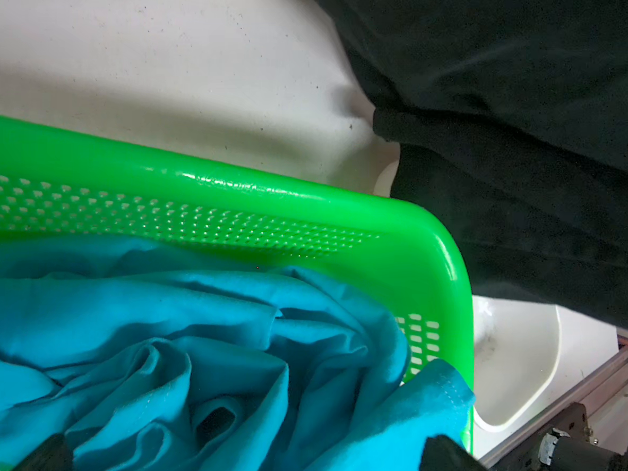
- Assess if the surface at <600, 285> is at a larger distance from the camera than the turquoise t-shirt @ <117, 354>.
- yes
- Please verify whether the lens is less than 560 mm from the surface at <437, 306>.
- yes
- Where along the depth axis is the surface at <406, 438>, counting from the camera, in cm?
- 19.4 cm
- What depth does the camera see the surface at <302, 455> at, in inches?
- 7.1 in
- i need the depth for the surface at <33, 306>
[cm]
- 13.0 cm
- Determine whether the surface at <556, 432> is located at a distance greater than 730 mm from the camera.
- no
